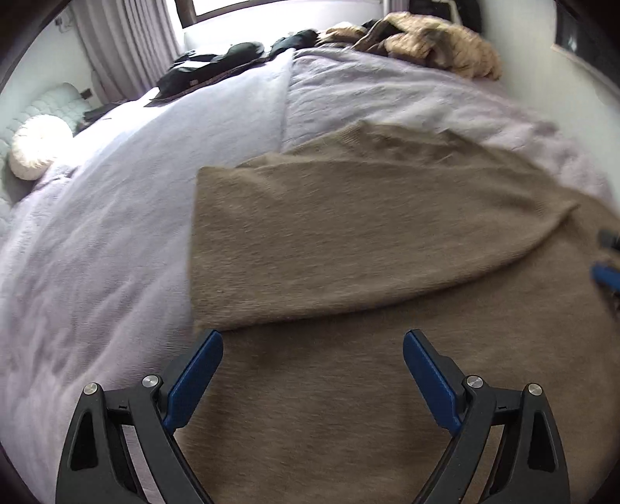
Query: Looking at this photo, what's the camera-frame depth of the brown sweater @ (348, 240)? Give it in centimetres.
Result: 15.5cm
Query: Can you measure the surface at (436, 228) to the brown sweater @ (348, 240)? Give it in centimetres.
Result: 6.8cm
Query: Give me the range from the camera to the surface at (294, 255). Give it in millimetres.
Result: 150mm
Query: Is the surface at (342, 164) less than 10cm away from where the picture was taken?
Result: no
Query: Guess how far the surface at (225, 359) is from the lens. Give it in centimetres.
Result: 12.4cm
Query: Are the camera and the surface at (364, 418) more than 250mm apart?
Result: no
